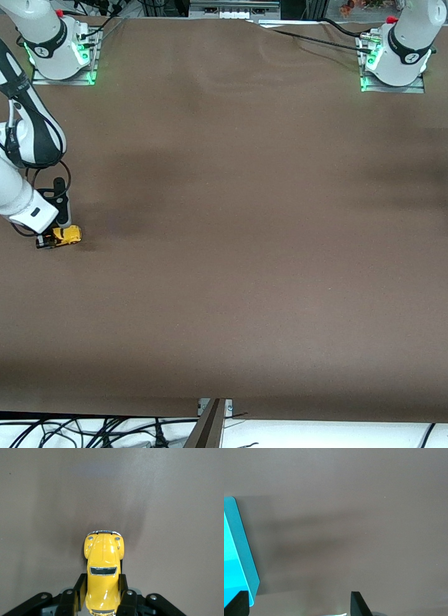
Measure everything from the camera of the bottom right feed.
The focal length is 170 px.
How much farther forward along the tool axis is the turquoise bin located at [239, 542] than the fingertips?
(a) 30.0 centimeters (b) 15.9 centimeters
a
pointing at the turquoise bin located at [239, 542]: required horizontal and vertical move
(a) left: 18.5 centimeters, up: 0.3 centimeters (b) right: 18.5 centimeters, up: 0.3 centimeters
a
